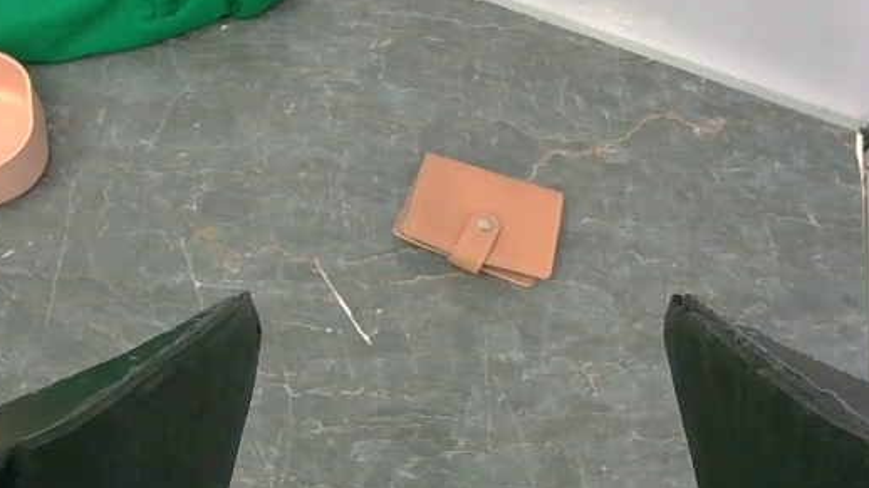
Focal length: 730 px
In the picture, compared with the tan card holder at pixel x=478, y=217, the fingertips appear lower.
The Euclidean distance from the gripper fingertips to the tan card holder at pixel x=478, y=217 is 351 mm.
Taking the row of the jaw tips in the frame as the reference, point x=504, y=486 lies below it.
